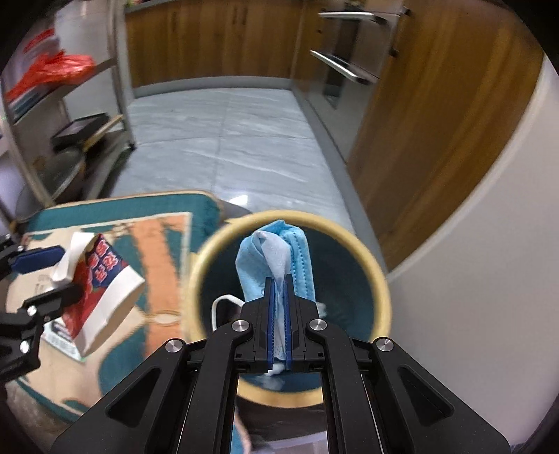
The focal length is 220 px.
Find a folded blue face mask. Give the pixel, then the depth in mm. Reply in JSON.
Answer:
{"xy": [275, 258], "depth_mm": 116}

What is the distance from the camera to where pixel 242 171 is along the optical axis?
74.6cm

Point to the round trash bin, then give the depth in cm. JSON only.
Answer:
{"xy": [378, 279], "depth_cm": 26.7}

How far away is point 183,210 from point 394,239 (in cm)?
43.9

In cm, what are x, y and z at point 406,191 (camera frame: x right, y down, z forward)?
(26.9, -8.3, 39.7)

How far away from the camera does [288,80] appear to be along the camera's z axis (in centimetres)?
127.8

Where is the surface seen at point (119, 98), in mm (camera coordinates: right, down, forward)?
(-635, -524, 548)

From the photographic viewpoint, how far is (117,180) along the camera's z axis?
0.653 m

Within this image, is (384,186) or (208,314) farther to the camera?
(384,186)

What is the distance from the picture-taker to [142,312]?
0.226 m

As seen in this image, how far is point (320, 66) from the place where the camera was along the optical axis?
30.36 inches

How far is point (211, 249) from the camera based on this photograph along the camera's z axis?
260 millimetres

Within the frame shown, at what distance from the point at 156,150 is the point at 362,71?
0.843 meters

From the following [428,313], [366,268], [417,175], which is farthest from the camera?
[417,175]

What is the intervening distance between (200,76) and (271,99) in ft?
1.840

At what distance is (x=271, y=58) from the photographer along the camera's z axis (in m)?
1.126

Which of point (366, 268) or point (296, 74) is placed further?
point (296, 74)

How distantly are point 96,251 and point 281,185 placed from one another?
2.142 feet

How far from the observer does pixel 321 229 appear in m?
0.312

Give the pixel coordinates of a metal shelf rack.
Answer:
[117, 87]
